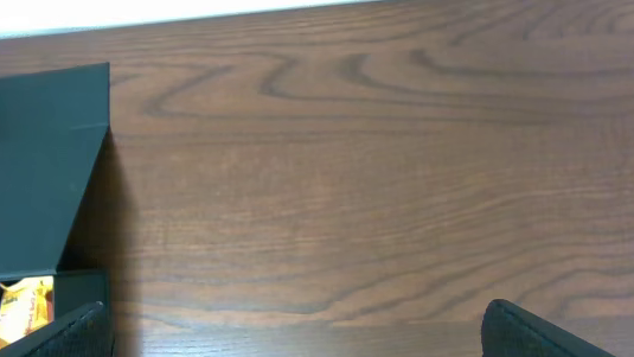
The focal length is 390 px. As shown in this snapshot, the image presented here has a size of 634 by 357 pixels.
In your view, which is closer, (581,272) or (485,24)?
(581,272)

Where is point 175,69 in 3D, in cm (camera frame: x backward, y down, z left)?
(-44.0, -12.7, 16.4)

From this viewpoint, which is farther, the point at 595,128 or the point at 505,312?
the point at 595,128

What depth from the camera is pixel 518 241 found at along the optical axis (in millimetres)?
391

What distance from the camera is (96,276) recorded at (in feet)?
1.20

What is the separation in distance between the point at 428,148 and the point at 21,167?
433 mm

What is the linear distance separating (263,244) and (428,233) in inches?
6.63

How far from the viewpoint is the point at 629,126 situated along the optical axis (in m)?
0.41

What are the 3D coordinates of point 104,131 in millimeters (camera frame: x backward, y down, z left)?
(-421, -54, 240)

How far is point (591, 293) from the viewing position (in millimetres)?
380

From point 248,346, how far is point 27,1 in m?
0.47

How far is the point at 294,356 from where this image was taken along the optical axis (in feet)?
1.23

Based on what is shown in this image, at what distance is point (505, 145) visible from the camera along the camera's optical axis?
0.41 meters

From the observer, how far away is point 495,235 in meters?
0.39

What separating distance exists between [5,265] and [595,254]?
549mm

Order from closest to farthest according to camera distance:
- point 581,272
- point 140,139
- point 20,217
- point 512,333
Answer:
1. point 512,333
2. point 20,217
3. point 581,272
4. point 140,139

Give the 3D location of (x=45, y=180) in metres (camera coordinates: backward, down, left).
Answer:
(-0.374, 0.002, 0.278)

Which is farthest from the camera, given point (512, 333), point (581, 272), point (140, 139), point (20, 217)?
point (140, 139)

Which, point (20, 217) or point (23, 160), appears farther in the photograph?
point (23, 160)

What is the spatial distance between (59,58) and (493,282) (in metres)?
0.55

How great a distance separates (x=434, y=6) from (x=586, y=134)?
209mm

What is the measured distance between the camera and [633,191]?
39.8 centimetres

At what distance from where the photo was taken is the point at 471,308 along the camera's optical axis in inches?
14.94
